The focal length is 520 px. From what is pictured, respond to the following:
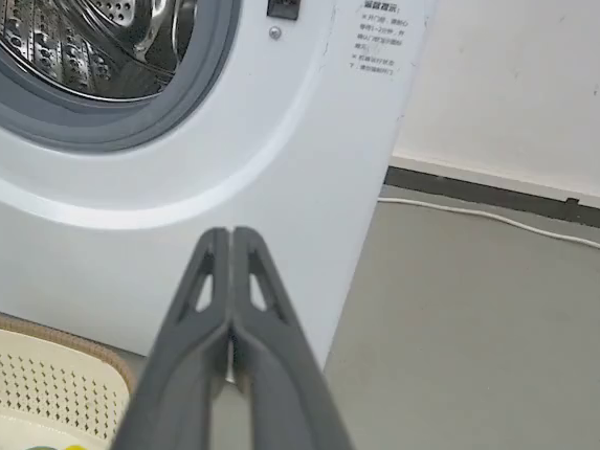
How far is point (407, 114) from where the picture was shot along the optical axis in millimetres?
988

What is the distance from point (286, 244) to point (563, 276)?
64.2cm

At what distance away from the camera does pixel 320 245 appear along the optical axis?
489mm

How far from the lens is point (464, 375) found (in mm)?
759

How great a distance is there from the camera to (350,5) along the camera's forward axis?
36.9 cm

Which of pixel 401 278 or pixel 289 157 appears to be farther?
pixel 401 278

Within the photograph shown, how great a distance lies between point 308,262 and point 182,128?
0.17 metres

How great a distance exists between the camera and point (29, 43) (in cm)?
61.0

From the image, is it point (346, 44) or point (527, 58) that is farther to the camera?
point (527, 58)

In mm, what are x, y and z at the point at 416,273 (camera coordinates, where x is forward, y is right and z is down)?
(897, 193, 80)

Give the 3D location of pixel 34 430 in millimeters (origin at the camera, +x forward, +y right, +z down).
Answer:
(569, -316, 246)

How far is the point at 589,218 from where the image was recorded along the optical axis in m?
1.03

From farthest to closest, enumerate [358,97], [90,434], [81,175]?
[90,434] → [81,175] → [358,97]

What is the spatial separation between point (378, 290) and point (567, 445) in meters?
0.32

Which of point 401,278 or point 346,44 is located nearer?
point 346,44

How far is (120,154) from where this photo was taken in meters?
0.49

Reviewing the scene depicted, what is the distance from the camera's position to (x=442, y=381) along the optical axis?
0.74 metres

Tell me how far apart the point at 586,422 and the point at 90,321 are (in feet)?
2.20

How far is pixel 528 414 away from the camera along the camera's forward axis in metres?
0.72

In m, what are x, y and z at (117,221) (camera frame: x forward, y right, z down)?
(0.524, -0.190, -0.006)

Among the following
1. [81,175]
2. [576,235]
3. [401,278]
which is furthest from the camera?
[576,235]

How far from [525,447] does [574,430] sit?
0.08m

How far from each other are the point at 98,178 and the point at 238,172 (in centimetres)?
15.4
